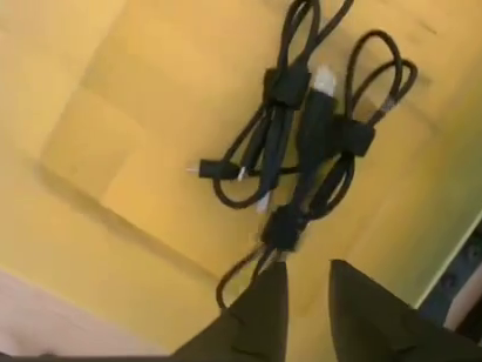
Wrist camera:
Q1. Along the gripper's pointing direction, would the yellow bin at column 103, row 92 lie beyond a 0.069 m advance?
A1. yes

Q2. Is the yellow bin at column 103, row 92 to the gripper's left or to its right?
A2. Confirmed: left.

